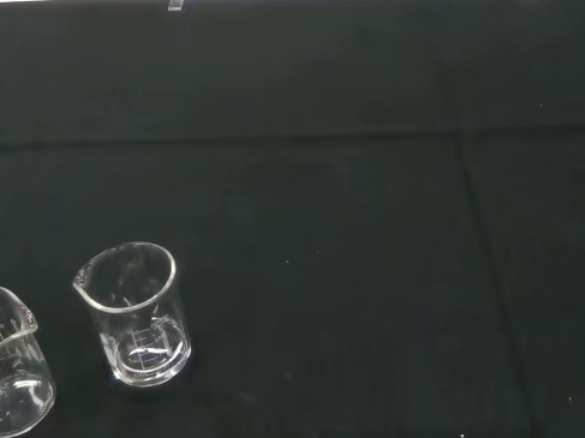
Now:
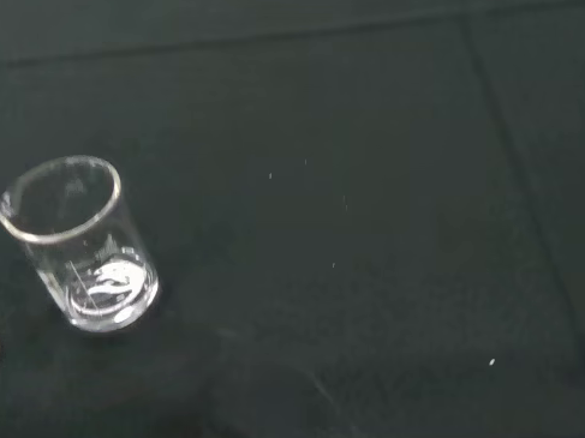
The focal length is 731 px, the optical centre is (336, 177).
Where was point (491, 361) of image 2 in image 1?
[461, 436]
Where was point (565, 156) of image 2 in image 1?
[532, 266]
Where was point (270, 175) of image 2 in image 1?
[287, 262]
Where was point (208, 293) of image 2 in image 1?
[231, 361]
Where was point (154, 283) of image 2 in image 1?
[188, 349]
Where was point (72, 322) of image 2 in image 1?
[118, 377]
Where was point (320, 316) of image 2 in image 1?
[323, 388]
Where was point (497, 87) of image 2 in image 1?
[481, 199]
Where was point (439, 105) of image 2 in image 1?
[431, 211]
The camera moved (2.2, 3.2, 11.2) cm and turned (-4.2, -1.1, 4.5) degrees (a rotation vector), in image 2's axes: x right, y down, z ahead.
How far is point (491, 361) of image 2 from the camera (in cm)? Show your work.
Match in image 1: (461, 436)
Lens distortion: small
Without the rotation = (461, 436) rotated by (4.2, 1.1, -4.5) degrees = (490, 367)
Parallax in y = 367 - 361 = 6 px, too small to triangulate
Estimated depth ≈ 43.5 cm
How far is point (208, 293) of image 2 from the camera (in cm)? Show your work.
Match in image 1: (231, 361)
Lens distortion: small
Without the rotation = (231, 361) rotated by (4.2, 1.1, -4.5) degrees = (259, 312)
Parallax in x = 259 - 208 = 51 px
Pixels from centre = 259 - 336 = -77 px
Depth = (focal length · move right - pixels from centre · move ahead) / parallax = (731 · 2.2 - (-77) · 11.2) / 51 = (1608.2 - (-862.4)) / 51 = 2470.6 / 51 = 48.4 cm
